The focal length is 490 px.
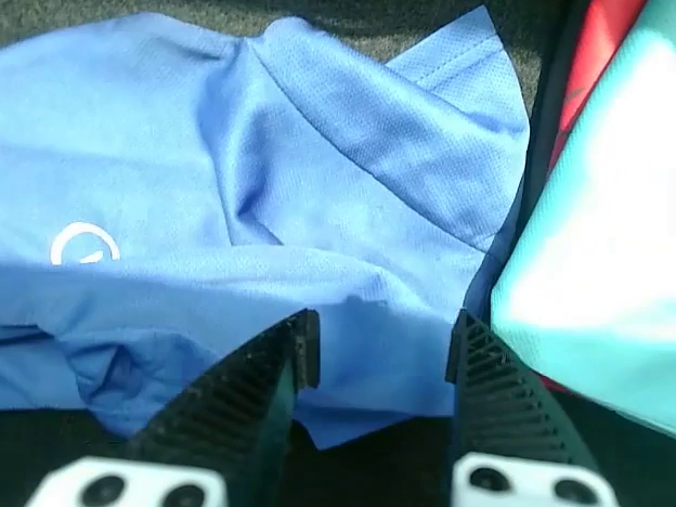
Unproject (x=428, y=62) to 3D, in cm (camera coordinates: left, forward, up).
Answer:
(-3.6, 19.5, 7.6)

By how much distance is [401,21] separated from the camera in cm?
19.3

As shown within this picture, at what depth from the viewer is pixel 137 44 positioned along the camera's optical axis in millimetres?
194

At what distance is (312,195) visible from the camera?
20.4cm

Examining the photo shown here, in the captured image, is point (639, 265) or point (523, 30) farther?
point (523, 30)

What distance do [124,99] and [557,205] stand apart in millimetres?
169

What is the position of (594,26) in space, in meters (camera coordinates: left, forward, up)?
(-0.083, 0.157, 0.073)

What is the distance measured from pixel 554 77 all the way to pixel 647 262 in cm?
8.5

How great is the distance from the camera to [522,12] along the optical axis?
0.627ft

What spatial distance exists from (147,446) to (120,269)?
12.9 centimetres

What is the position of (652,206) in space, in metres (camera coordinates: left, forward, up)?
(-0.092, 0.142, 0.014)

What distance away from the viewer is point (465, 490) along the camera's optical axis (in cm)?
7.3

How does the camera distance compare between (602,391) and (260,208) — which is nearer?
(602,391)

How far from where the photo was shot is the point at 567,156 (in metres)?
0.154

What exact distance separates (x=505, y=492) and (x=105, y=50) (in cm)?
20.5

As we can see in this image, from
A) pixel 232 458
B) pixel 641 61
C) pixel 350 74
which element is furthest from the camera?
pixel 350 74

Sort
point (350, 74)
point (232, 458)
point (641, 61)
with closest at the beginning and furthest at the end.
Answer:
point (232, 458)
point (641, 61)
point (350, 74)

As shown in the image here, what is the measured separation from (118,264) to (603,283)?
17.7cm

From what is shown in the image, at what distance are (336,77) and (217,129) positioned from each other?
52 millimetres

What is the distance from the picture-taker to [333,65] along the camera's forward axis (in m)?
0.182

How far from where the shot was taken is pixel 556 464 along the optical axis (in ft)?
0.269

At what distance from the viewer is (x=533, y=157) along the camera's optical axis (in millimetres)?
199

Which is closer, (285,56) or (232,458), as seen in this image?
(232,458)
